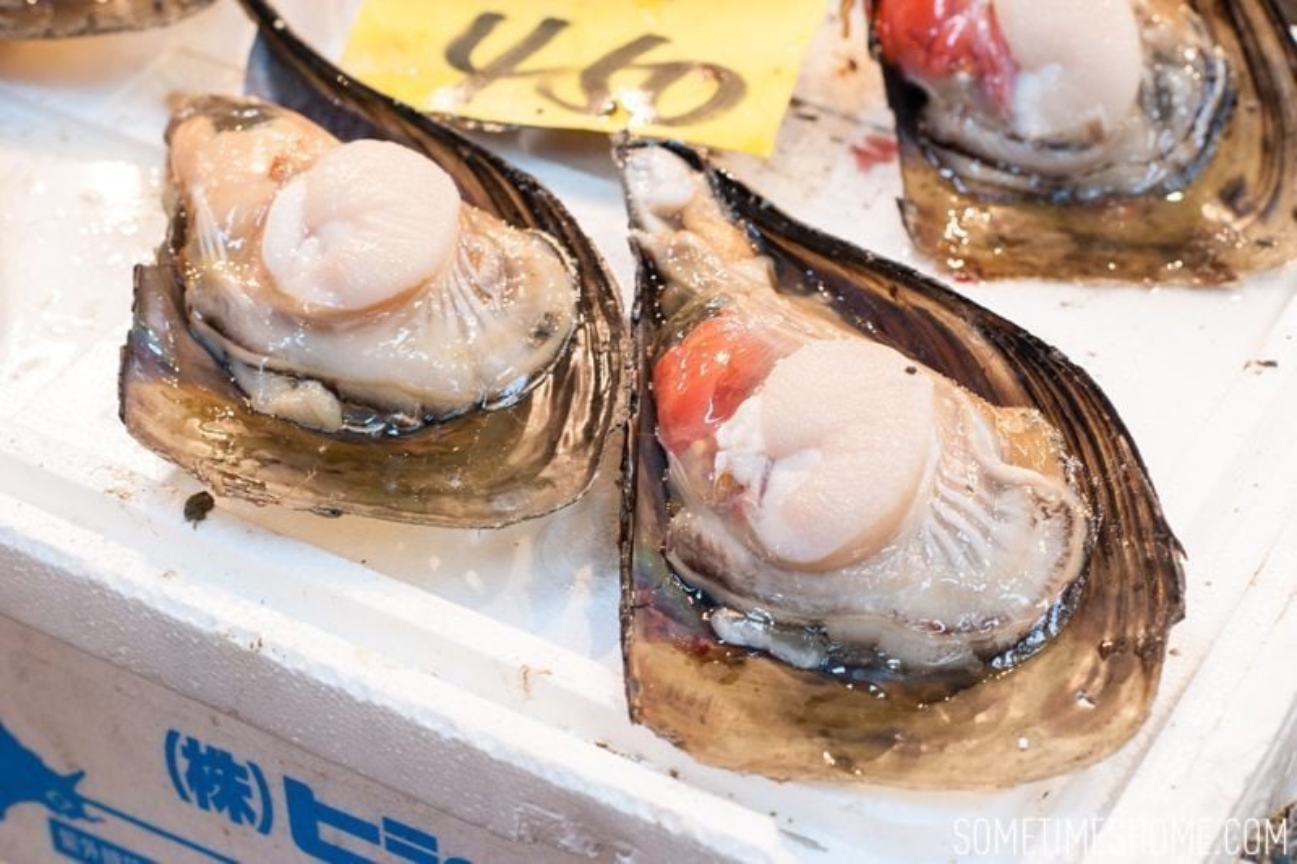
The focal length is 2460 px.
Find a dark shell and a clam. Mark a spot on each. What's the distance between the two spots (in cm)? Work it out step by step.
Dark shell: at (879, 704), depth ≈ 57.5 cm
Clam: at (871, 511), depth ≈ 57.0 cm
Gap across the image ≈ 4.5 cm
Depth gap = 57.5 - 57.0 = 0.5 cm
Straight-line distance = sqrt(gap across the image^2 + depth gap^2) = sqrt(4.5^2 + 0.5^2) = 4.5 cm
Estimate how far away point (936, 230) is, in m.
0.704
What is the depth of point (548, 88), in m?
0.736
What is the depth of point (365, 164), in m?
0.628
